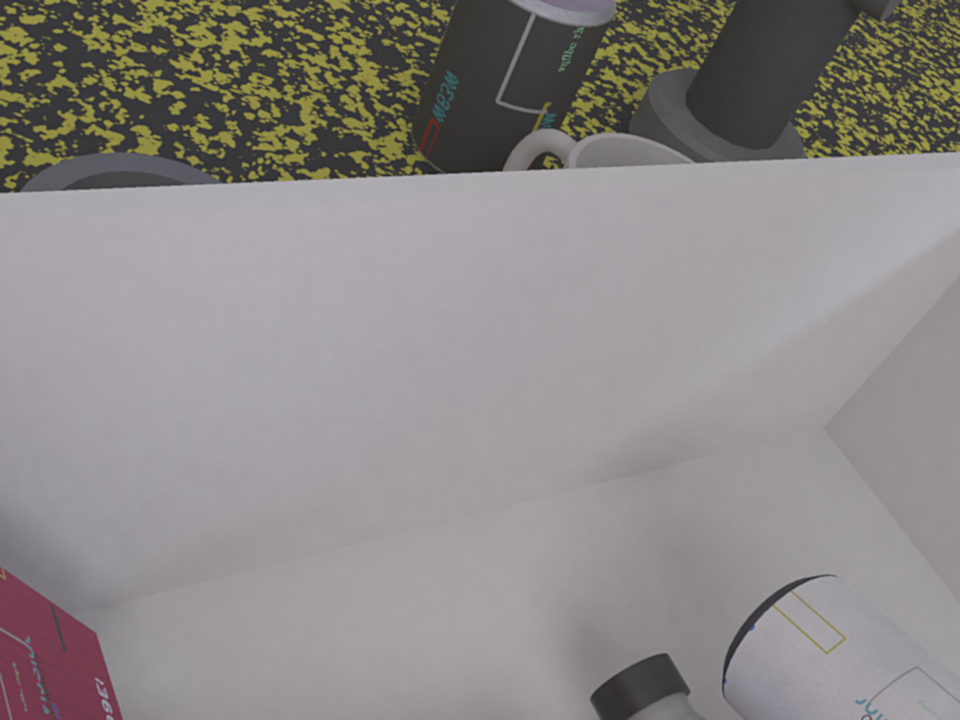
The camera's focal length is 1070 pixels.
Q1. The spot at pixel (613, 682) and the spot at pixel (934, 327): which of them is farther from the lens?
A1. the spot at pixel (934, 327)

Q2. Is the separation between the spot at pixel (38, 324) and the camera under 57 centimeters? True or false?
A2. true

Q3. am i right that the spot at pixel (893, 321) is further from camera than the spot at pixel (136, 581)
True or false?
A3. true

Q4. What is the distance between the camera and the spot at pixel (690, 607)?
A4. 42.2 centimeters

